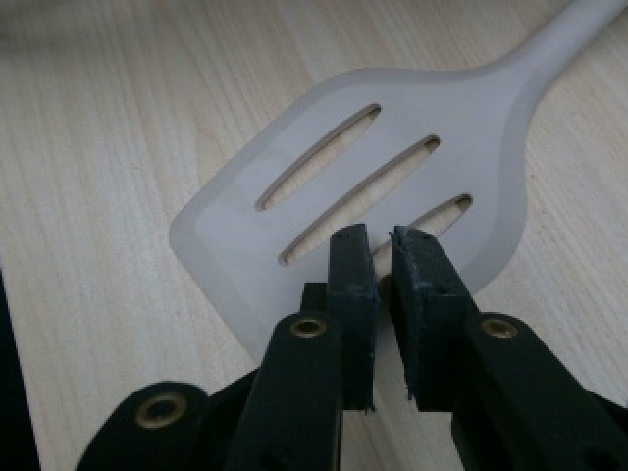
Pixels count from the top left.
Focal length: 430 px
Q: How far does the point at (104, 415) lie from the point of view of this shot, in mm? Roughly is fine. Digits only.
A: 116
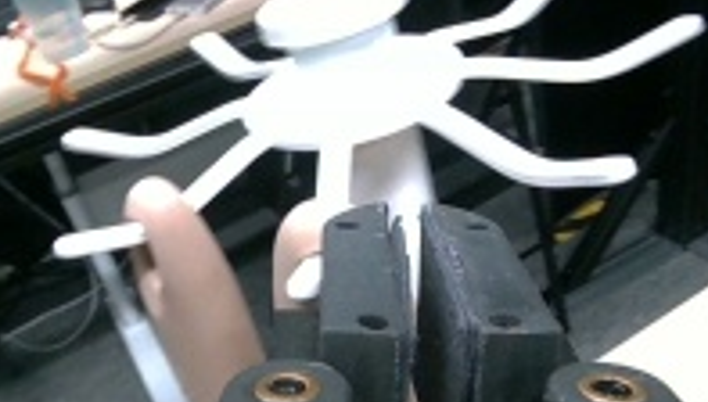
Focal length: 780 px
Q: How far does the point at (1, 159) lie from the point of view of this shot, in mm? Roughly is fine. Digits only.
A: 953
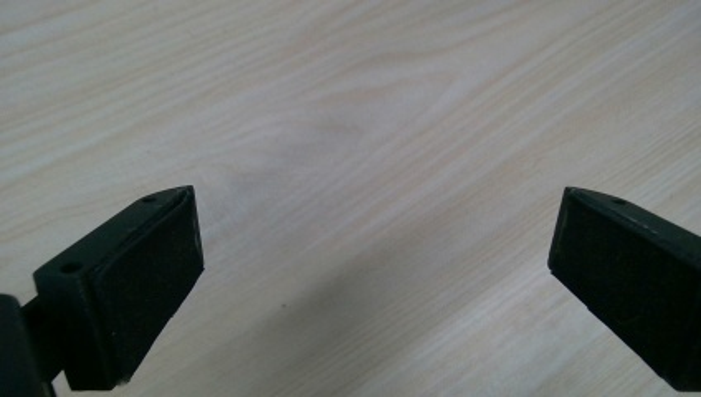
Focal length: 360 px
Q: How far does the point at (409, 199) lie from the point of view of this shot, in mm? Roughly is fine. Digits only.
A: 159
